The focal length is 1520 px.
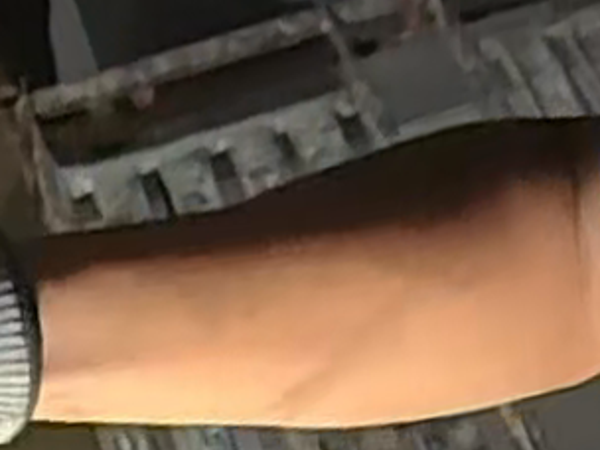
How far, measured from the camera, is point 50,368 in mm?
395

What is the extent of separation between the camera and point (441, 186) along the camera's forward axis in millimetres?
502

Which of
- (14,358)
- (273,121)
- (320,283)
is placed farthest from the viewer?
(273,121)

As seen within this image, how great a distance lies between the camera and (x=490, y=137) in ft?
1.671

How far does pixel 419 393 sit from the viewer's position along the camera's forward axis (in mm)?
484

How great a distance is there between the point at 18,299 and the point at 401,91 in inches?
67.18

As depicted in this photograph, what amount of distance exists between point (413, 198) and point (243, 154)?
1565 mm

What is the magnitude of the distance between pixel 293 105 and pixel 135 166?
231 millimetres

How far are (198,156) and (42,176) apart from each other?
21.1 centimetres

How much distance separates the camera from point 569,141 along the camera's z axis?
51.1cm

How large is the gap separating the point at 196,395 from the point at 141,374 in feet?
0.090

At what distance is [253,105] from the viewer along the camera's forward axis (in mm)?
2006

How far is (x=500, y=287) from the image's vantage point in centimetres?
47.2

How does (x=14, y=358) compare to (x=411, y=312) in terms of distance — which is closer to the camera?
(x=14, y=358)

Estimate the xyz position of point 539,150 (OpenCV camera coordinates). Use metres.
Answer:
(0.081, -0.025, 0.512)

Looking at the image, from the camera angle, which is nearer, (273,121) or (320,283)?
(320,283)

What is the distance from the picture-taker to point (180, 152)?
2044 mm

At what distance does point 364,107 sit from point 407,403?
1.573 meters

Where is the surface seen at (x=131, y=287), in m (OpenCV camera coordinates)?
(-0.044, 0.016, 0.400)

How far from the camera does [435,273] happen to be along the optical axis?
0.460m

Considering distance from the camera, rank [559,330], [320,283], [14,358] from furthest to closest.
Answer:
[559,330]
[320,283]
[14,358]

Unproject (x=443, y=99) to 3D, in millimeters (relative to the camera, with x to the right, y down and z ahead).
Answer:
(193, -169, 2051)
